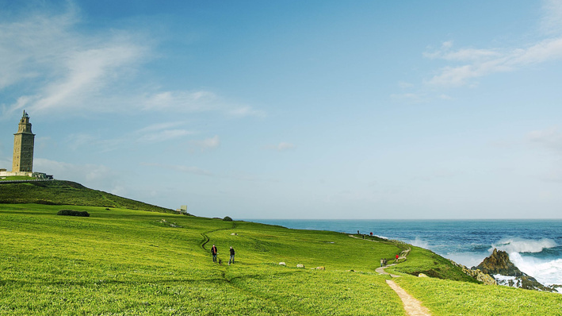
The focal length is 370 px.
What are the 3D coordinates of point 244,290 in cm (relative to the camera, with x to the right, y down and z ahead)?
(-271, 983, 2648)

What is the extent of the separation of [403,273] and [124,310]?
3932 cm

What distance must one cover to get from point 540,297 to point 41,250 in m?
36.2

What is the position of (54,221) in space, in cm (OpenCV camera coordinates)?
(-3206, 934, 5124)

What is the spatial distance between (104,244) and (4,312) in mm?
25161

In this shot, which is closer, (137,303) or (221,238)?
(137,303)

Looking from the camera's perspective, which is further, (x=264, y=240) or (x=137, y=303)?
(x=264, y=240)

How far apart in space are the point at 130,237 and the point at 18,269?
95.5ft

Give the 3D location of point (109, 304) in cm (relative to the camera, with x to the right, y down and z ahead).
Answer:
(-829, 717, 1726)

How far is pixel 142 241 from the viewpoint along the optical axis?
4648 centimetres

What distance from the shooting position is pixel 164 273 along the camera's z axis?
89.1ft

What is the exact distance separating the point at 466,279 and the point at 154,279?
5305 cm

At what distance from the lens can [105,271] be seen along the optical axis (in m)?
24.3

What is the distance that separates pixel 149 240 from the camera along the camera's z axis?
49084 mm

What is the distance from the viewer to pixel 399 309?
2344cm

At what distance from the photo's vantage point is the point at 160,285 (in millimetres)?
22873

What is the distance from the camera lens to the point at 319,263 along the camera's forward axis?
52847 millimetres

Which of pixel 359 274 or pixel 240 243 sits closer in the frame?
pixel 359 274

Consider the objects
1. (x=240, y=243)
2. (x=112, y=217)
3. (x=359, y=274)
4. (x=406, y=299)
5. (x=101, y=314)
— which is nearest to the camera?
(x=101, y=314)

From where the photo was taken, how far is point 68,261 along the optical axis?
25626 millimetres

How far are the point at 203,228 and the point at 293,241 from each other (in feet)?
63.5

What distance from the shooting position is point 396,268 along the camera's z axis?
52257 millimetres

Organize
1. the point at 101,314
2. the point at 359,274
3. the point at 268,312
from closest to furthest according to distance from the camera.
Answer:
1. the point at 101,314
2. the point at 268,312
3. the point at 359,274
